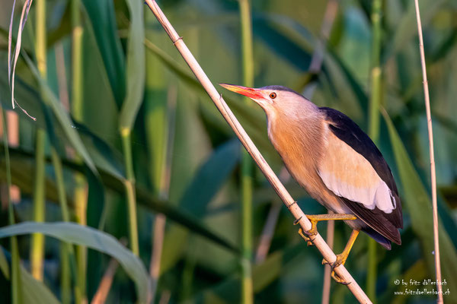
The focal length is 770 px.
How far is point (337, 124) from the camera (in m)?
0.805
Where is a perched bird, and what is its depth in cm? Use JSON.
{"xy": [332, 166], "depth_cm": 85.1}
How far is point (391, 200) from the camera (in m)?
0.832
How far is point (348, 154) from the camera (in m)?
0.862
